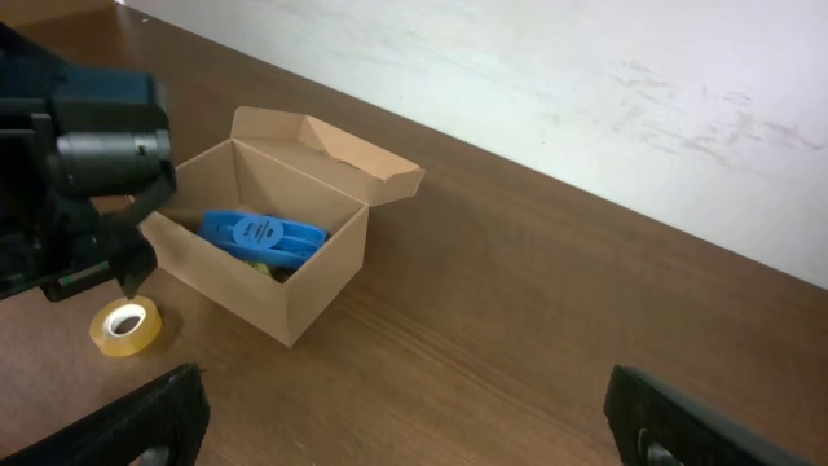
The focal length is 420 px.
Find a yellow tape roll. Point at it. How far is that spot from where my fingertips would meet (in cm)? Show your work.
Where the fingertips would meet: at (409, 385), depth ≈ 9.5 cm
Yellow tape roll: at (122, 338), depth ≈ 38.2 cm
Ahead = object depth - fingertip depth = 38.2 - 9.5 = 28.7 cm
Right of the fingertips ≈ -26.4 cm
Down from the fingertips ≈ 6.4 cm
Total distance = sqrt(ahead^2 + right^2 + down^2) = sqrt(28.7^2 + (-26.4)^2 + 6.4^2) = 39.5 cm
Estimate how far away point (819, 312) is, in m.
0.582
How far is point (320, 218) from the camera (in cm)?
49.2
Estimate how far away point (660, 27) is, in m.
0.525
